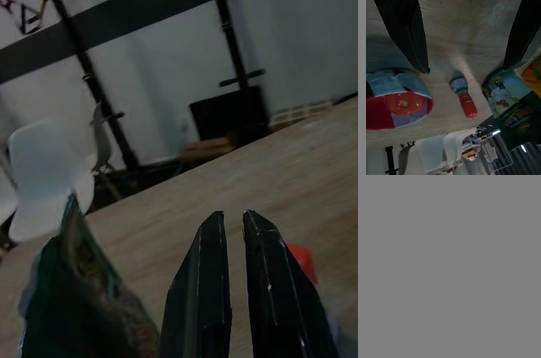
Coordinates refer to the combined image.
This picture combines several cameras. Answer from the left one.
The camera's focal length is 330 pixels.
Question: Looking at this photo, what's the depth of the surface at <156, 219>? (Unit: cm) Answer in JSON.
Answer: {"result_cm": 51.5}

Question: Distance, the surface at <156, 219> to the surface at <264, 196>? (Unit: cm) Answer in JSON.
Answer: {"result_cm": 17.1}

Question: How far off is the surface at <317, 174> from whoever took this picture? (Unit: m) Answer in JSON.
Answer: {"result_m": 0.457}

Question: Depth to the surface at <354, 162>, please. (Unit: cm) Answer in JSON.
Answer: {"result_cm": 45.0}

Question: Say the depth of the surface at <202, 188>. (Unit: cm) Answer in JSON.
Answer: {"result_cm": 55.0}

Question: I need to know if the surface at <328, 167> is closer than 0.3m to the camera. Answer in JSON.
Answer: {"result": false}

